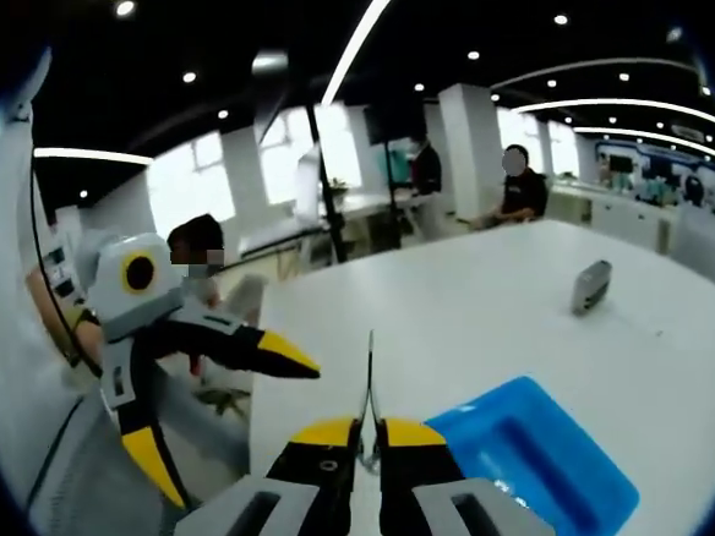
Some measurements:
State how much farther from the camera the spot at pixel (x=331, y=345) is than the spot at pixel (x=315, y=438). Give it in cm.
31 cm

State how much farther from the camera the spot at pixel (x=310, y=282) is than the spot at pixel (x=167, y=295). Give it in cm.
49 cm

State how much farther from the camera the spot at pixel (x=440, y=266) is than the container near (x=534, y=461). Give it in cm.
46 cm

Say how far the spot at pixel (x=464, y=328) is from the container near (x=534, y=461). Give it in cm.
23 cm

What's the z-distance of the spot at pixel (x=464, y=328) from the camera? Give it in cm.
36 cm

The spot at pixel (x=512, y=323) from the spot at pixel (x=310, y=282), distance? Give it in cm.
48 cm

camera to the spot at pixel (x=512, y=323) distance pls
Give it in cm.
34 cm

